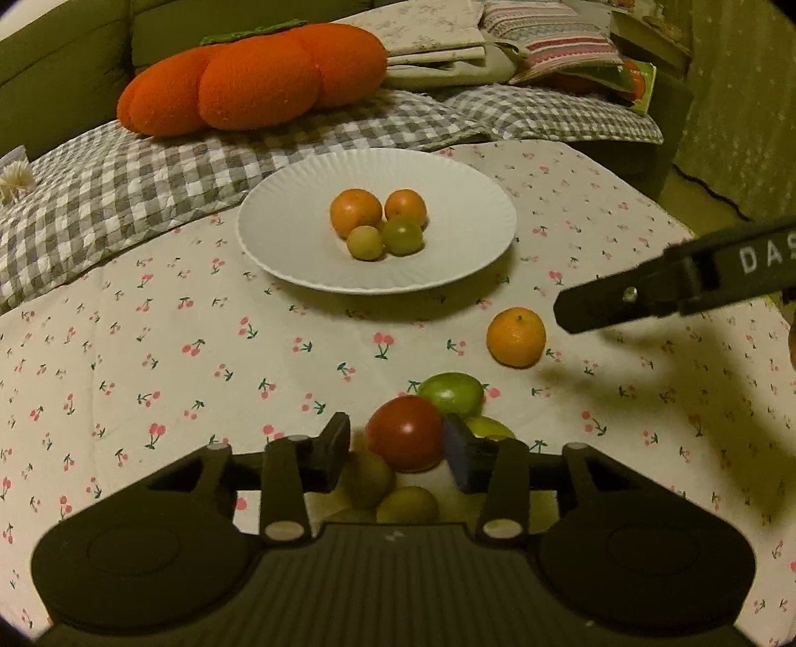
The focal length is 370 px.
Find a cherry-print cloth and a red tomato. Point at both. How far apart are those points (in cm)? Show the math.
Cherry-print cloth: pixel (175, 347), depth ~ 22.4 cm
Red tomato: pixel (404, 432), depth ~ 15.8 cm
Offset across the image ~ 15.8 cm
Depth offset = 22.4 - 15.8 = 6.6 cm
Straight-line distance = sqrt(offset across the image**2 + depth offset**2) = sqrt(15.8**2 + 6.6**2) = 17.1 cm
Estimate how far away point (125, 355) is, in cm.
21.8
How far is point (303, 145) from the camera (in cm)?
35.5
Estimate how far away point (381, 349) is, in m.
0.225
